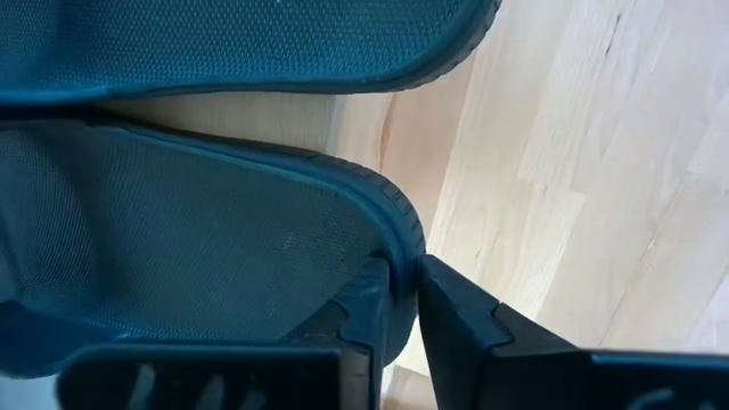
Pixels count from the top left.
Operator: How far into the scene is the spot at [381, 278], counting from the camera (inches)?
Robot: Maybe 3.4 inches.
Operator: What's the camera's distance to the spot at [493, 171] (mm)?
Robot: The camera is 253 millimetres from the spot at [493, 171].
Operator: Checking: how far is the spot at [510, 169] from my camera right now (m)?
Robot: 0.250 metres or so.
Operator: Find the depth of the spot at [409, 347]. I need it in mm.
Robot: Maybe 312 millimetres.
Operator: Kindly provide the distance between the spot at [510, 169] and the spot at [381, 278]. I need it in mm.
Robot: Approximately 193 millimetres.
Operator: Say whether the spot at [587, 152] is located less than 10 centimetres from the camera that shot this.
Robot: No
